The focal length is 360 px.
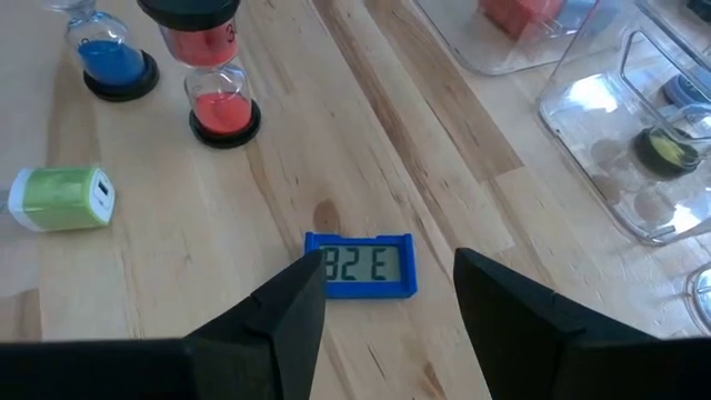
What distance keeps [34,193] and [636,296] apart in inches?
13.83

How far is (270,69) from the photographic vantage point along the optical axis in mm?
276

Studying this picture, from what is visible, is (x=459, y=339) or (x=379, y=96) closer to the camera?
(x=459, y=339)

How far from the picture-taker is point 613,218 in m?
0.256

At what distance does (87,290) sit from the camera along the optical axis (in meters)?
0.188

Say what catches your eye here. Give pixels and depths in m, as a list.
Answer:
- clock (363, 265): 0.203 m

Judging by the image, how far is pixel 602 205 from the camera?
0.851ft

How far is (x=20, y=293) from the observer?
183mm

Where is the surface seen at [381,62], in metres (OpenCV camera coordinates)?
(0.016, -0.113, 0.296)

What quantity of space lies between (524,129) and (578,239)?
9.4 cm

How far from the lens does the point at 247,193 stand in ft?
0.740

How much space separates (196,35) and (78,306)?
0.150 metres

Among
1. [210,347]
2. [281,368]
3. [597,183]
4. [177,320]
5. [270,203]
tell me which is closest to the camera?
[210,347]

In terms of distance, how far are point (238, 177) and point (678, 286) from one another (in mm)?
299

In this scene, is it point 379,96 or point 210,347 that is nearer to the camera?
point 210,347

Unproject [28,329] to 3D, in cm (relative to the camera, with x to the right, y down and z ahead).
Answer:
(-16.6, 6.4, 17.6)

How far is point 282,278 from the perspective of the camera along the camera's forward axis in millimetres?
83

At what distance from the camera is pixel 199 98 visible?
0.213 metres
